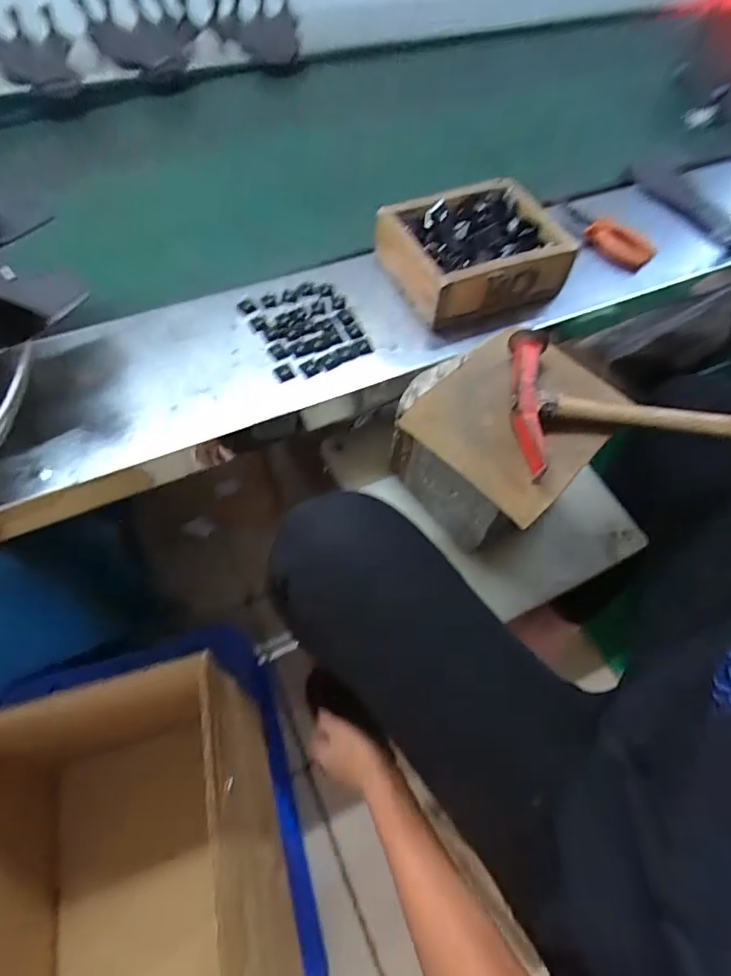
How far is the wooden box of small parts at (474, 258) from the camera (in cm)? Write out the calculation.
Opposite edges: (391, 279), (570, 235)
Actual size ~ 21.3 cm
Size in the image = sqrt((570 - 391)**2 + (279 - 235)**2) = 184 px
Focal length ~ 510 px
Distance from the camera = focal length * actual size / size in the image = 510 * 21.3 / 184 = 59.0 cm
